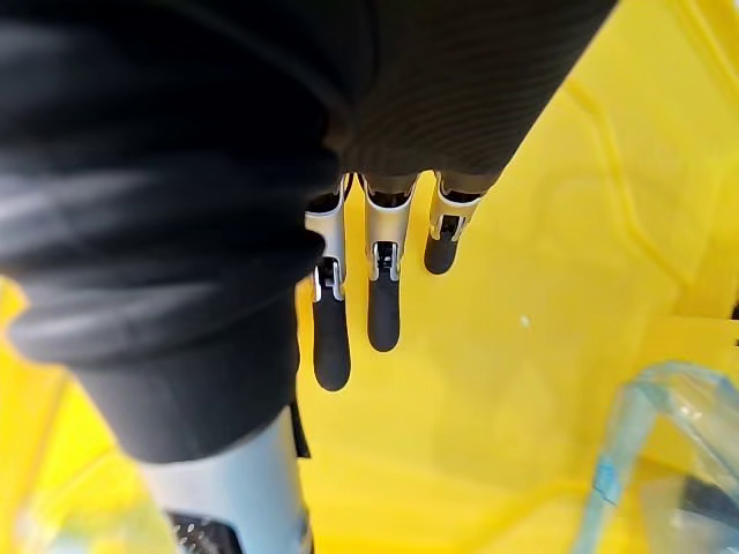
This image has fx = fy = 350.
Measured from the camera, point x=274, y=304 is 6 cm away.
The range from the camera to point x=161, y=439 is 6 cm.
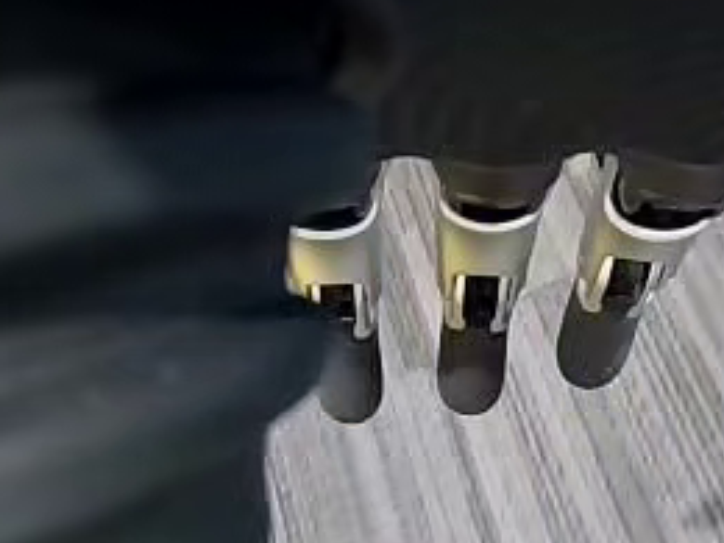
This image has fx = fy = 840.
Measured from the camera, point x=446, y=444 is 65 cm away.
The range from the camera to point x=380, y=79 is 6 cm.
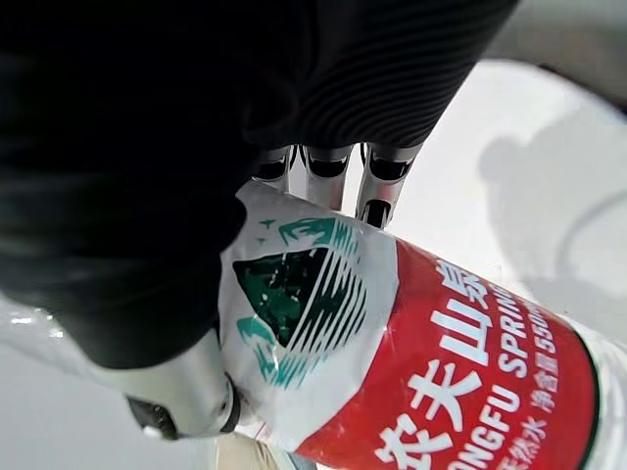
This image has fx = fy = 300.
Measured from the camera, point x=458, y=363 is 9 cm away.
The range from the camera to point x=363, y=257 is 10 cm.
